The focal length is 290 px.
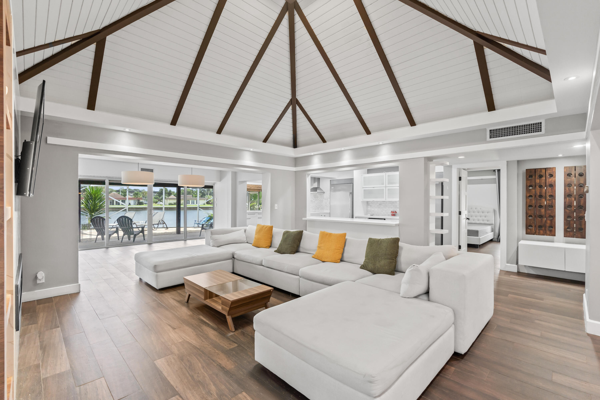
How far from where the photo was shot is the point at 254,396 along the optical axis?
1.99m

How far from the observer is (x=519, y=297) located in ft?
13.1

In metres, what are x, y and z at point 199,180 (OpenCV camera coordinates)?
(-2.24, -0.44, 6.45)

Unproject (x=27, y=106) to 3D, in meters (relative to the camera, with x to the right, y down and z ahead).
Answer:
(-3.41, -1.16, 3.63)

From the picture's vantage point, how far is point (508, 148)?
14.4 feet

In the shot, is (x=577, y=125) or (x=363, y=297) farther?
(x=577, y=125)

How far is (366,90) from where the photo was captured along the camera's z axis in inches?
195

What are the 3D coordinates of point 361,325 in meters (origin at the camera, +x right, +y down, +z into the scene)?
(0.43, 0.88, 2.04)

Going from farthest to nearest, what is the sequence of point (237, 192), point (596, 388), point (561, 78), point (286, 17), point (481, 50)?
point (237, 192) > point (286, 17) > point (481, 50) > point (561, 78) > point (596, 388)

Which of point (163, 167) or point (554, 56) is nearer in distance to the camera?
point (554, 56)

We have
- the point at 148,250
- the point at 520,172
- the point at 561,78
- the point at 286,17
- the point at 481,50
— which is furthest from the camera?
the point at 148,250

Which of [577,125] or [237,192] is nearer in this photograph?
[577,125]

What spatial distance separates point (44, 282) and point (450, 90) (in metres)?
6.38

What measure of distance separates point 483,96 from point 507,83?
1.11 ft

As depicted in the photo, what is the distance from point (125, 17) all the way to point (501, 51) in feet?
14.4

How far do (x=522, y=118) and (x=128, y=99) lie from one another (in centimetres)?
569

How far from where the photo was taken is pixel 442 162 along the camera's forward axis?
5648 millimetres

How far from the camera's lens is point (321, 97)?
18.1 ft

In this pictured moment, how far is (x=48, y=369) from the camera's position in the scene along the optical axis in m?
2.30

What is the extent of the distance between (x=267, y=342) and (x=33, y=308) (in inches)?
132

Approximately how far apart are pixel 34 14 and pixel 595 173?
5.46 meters

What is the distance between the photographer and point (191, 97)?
191 inches

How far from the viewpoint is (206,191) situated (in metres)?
10.4
